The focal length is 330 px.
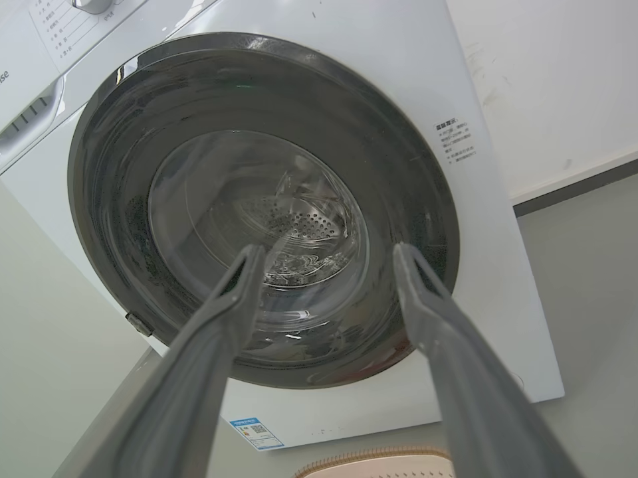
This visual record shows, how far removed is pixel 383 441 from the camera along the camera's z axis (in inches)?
24.71

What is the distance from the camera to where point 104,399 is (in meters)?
1.36

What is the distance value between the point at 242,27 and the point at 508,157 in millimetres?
827

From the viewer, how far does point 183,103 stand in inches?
13.61

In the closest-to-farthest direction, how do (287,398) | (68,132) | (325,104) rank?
(325,104)
(68,132)
(287,398)

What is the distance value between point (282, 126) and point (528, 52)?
2.511 feet

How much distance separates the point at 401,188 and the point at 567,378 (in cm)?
50.3

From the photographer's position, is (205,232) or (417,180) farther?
(205,232)

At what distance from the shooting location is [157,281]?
1.643 ft

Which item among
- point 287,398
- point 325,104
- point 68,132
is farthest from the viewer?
point 287,398

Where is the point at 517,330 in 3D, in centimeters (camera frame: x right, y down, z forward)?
(28.1, 13.0, 46.0)

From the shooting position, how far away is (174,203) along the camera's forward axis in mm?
461

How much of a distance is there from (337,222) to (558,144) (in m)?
0.78

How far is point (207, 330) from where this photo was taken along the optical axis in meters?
0.08

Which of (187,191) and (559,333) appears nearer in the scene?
(187,191)

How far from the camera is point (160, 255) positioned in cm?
49.0

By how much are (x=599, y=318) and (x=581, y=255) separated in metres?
0.20

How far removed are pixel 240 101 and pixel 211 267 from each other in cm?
28.8

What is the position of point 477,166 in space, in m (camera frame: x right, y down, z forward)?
(0.173, -0.079, 0.356)

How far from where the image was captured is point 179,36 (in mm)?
348

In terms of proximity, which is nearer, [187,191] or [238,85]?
[238,85]

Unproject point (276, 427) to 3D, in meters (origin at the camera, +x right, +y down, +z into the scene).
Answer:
(-0.089, 0.390, 0.677)

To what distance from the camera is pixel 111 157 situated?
15.55 inches
